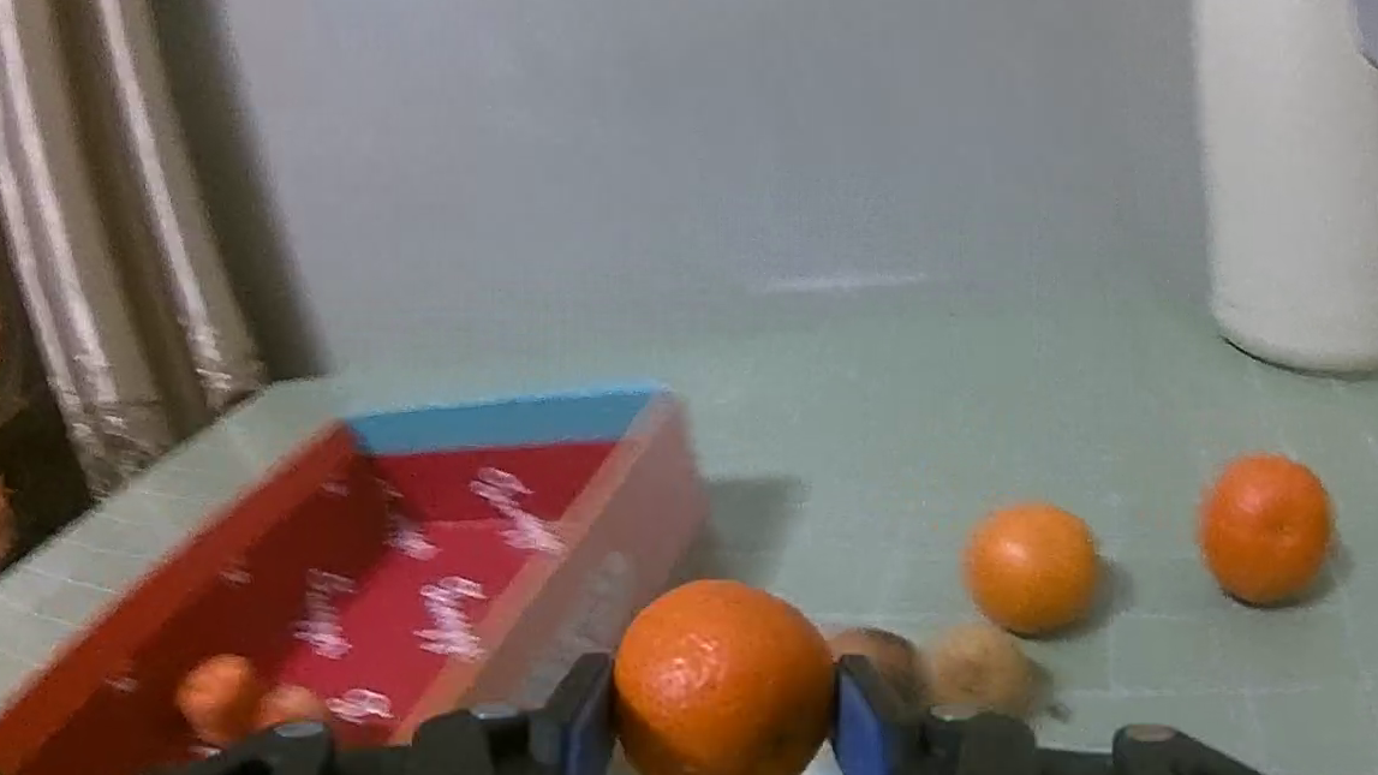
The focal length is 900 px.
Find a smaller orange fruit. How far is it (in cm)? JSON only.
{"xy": [1030, 565], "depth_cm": 23.4}
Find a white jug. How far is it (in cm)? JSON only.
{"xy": [1323, 87], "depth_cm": 27.7}
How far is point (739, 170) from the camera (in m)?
0.536
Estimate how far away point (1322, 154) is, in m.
0.291
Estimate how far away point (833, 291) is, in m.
0.550
